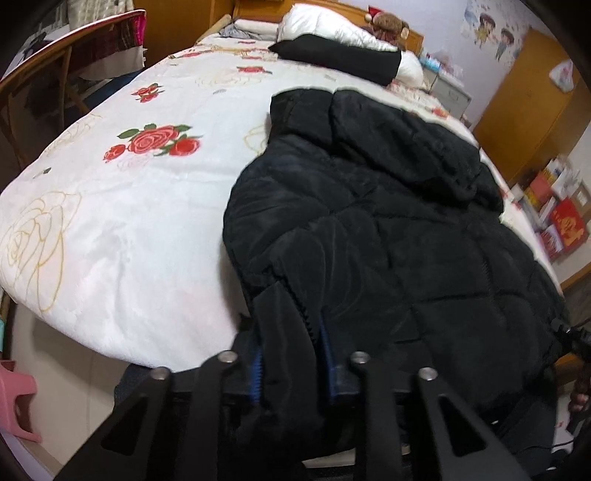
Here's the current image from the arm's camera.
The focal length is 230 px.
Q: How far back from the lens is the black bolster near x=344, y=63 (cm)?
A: Looks like 67.5 cm.
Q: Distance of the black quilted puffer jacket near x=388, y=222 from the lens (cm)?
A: Somewhere near 18.9 cm.
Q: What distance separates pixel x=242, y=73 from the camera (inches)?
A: Roughly 20.1 in from the viewpoint.
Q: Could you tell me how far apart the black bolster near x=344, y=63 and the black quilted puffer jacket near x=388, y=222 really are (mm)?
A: Looks like 911 mm.
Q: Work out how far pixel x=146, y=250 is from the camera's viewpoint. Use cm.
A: Maybe 14.4 cm.
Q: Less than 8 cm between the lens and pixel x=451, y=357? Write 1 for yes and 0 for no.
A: 0
